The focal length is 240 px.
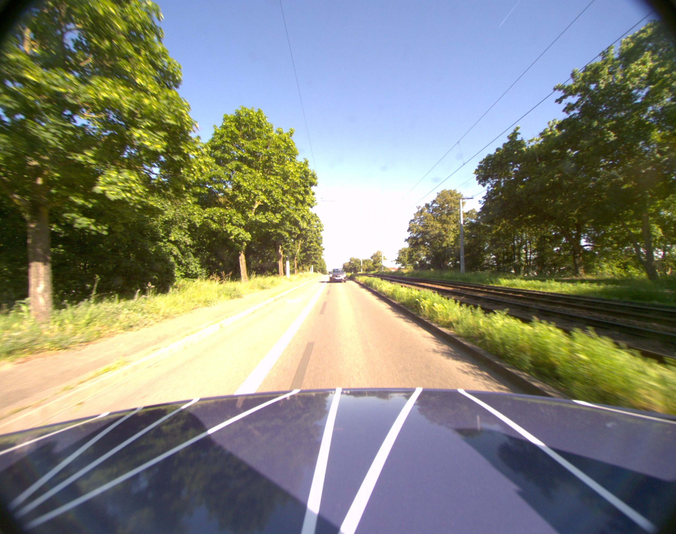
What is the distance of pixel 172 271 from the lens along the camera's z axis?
13430 millimetres

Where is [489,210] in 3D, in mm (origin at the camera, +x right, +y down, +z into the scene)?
(15568, -6105, 24681)

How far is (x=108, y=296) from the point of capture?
9.72 meters

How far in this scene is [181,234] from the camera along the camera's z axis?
45.2 ft

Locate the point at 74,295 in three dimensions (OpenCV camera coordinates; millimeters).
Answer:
(-11113, 1093, 9976)

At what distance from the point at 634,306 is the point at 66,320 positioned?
1636 centimetres

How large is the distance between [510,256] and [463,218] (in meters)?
8.85

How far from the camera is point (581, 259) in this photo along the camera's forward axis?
2334cm

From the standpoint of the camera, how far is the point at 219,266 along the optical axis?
19122 millimetres

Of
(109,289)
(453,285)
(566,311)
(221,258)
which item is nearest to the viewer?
(566,311)

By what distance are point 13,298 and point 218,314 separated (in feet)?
19.7

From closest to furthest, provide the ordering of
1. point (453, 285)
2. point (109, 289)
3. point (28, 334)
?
1. point (28, 334)
2. point (109, 289)
3. point (453, 285)

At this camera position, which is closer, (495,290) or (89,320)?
(89,320)

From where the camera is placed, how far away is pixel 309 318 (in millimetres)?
8044

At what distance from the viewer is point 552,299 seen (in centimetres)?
1006

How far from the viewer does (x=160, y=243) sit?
13.3 meters

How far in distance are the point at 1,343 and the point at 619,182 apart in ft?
77.9

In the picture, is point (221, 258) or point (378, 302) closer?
point (378, 302)

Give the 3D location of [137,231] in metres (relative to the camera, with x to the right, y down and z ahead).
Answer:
(-10.67, -2.01, 12.57)

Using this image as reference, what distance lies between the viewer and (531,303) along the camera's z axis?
9.32 m

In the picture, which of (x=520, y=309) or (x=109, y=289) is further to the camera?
(x=109, y=289)

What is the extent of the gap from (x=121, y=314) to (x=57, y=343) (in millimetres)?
2225

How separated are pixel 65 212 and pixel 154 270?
8270mm
